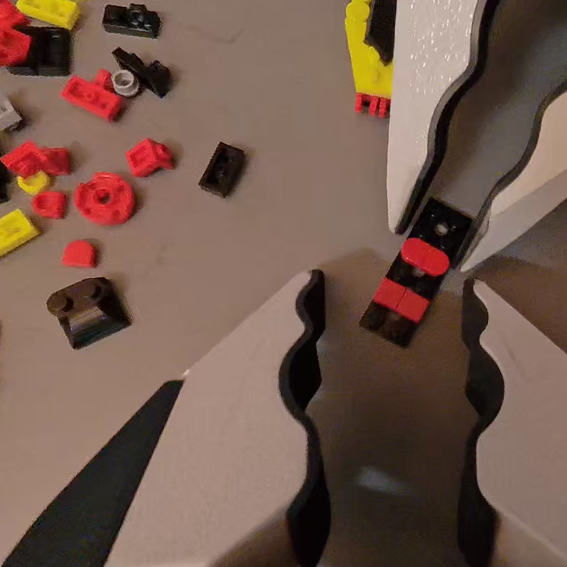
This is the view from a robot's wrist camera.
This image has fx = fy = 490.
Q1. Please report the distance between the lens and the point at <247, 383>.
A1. 3.8 in.

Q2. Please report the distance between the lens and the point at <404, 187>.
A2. 5.3 in.

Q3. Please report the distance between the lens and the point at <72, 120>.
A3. 7.2 in.

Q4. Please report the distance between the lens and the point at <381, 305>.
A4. 5.8 in.

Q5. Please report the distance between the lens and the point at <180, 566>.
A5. 2.5 in.

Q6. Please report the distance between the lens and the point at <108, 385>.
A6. 6.1 in.

